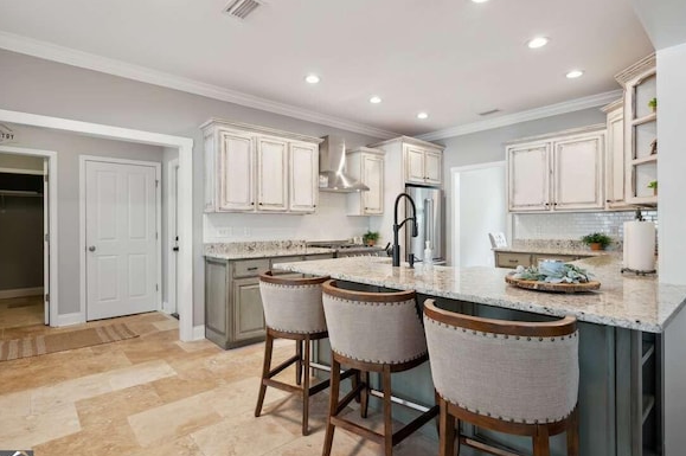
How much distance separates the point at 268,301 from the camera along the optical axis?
2281mm

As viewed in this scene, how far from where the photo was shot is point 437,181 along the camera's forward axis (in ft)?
19.1

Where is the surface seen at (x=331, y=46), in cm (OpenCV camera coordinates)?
(-10, -154, 314)

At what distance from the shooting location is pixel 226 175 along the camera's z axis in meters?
3.91

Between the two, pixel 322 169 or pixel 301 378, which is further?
pixel 322 169

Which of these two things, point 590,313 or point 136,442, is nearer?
point 590,313

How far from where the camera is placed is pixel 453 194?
581cm

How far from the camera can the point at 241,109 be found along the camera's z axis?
438 centimetres

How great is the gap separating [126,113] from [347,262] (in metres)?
2.60

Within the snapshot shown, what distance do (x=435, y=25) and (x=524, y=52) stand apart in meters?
0.99

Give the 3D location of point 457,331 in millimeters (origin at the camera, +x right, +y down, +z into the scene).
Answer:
(393, 352, 1285)

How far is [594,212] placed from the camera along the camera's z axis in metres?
4.47

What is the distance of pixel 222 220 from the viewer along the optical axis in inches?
167

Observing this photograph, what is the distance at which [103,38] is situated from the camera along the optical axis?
9.74 feet

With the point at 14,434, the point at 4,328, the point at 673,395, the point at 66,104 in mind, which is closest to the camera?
the point at 673,395

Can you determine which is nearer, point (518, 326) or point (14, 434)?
point (518, 326)

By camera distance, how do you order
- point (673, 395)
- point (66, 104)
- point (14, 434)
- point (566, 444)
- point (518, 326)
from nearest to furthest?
point (518, 326) < point (566, 444) < point (673, 395) < point (14, 434) < point (66, 104)

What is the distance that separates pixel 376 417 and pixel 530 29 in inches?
118

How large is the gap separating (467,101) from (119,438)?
180 inches

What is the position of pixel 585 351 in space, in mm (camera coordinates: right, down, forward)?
(964, 489, 1500)

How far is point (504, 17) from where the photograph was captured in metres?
2.68

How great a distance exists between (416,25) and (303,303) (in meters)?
2.20

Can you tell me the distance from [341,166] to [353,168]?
1.29ft
